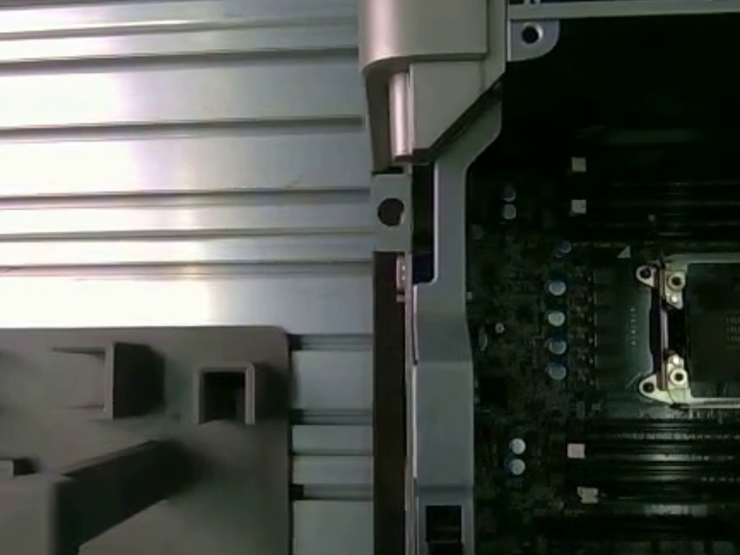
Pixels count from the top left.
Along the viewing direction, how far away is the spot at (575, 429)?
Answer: 0.327 meters
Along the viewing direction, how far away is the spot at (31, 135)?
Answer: 0.381 meters
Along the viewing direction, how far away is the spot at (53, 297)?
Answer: 0.367 meters
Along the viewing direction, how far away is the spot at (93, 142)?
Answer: 0.379 meters
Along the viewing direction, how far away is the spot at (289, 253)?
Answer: 0.366 meters
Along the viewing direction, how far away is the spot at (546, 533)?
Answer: 0.321 meters
